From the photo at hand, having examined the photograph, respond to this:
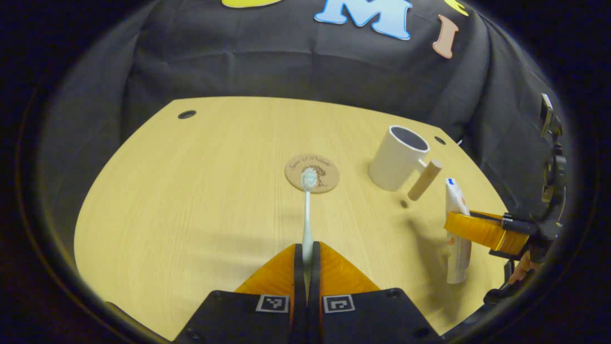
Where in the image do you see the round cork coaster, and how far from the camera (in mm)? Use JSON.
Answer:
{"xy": [327, 174], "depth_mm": 307}

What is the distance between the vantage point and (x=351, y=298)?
6.3 cm

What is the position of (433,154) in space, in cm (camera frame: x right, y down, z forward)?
(38.7, -6.0, 43.9)

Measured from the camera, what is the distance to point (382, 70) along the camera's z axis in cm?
59.1

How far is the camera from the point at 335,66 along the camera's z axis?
59.3 cm

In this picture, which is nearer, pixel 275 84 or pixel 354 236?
pixel 354 236

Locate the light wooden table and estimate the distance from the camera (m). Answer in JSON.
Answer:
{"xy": [201, 191], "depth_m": 0.239}

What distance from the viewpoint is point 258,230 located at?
0.21 m

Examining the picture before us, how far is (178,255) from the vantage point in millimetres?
157

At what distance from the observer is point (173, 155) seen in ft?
0.94

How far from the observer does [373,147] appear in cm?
41.4

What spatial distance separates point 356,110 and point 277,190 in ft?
1.57

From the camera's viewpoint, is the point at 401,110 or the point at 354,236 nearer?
the point at 354,236

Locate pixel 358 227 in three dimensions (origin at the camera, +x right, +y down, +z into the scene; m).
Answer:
(0.076, 0.092, 0.239)

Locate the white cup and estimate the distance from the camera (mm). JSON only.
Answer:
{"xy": [397, 158], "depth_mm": 260}

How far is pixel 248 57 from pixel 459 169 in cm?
88.6

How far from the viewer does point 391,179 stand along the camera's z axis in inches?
11.26

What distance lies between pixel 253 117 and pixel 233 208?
31.0 centimetres

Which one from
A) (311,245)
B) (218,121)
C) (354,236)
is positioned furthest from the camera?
(218,121)

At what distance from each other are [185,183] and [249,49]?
631 millimetres

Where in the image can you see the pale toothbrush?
[307, 208]
